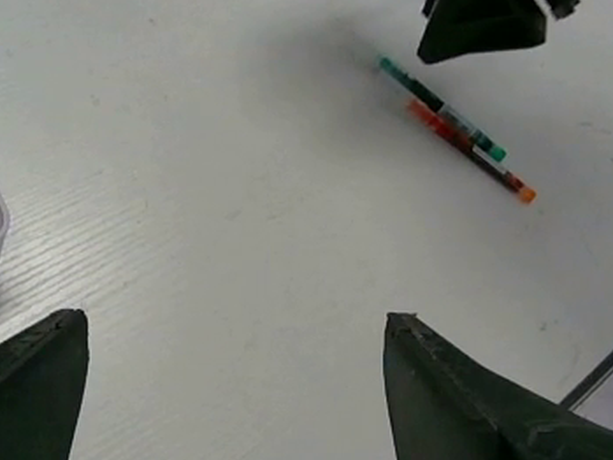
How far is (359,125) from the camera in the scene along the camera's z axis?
466 mm

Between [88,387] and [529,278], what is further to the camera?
[529,278]

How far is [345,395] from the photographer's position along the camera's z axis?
393 mm

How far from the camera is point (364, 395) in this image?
39.8 cm

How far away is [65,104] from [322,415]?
0.226 meters

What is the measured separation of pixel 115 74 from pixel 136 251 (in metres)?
0.111

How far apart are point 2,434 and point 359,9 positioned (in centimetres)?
45.6

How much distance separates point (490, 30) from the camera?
0.397 m

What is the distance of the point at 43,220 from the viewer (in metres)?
0.355

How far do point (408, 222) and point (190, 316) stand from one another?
16.3 centimetres

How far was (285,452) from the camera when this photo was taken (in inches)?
14.42

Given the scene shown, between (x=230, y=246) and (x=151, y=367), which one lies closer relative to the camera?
(x=151, y=367)

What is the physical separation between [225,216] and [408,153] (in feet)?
0.475

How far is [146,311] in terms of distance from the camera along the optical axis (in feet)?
1.184

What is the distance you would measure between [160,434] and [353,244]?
165 millimetres

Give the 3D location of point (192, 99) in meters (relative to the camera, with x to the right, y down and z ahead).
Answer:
(-0.070, -0.080, 0.419)

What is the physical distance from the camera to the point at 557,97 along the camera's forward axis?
56.1cm

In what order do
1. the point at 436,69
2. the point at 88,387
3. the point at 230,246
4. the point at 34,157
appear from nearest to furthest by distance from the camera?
the point at 88,387, the point at 34,157, the point at 230,246, the point at 436,69

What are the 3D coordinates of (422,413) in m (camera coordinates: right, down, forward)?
(0.019, 0.030, 0.114)

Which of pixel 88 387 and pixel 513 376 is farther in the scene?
pixel 513 376

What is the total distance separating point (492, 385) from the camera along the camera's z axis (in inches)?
4.00

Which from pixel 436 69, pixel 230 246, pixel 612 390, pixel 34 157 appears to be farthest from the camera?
pixel 436 69

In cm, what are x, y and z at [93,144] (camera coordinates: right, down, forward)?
(-12.0, -4.8, 38.2)
